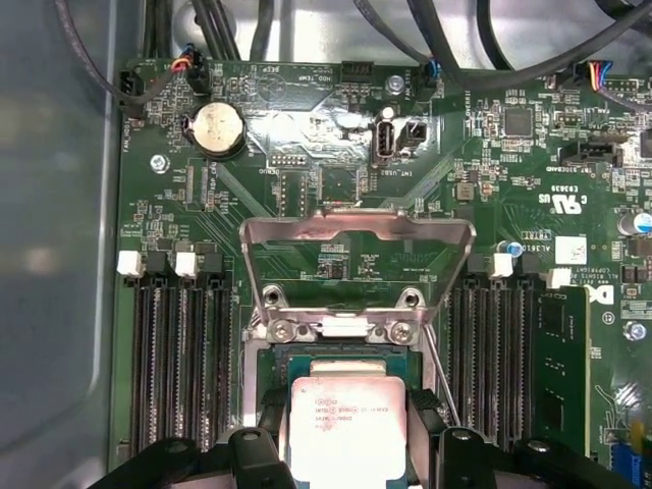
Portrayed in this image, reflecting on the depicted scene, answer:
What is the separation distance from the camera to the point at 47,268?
12.4cm

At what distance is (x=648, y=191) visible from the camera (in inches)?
6.61

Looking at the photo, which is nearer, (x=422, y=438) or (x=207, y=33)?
(x=422, y=438)

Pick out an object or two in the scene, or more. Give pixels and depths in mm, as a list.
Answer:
- cpu (347,423): 142 mm

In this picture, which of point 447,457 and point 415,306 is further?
point 415,306

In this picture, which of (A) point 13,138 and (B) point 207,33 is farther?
(B) point 207,33

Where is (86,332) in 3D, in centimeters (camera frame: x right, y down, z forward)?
(-8.8, 3.0, 14.6)

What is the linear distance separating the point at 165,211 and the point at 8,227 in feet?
0.194

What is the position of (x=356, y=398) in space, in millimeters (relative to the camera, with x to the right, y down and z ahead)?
(11, 53, 143)

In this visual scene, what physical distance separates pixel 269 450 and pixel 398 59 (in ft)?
0.537

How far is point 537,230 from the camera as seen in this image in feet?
0.545

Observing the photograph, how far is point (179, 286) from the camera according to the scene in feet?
0.512

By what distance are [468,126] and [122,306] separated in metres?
0.158

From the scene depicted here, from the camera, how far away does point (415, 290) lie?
163mm

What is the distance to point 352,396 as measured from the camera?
0.143 m

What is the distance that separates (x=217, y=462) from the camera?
0.329 feet

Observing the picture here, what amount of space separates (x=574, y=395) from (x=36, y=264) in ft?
0.583

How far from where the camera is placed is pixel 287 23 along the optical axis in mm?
182
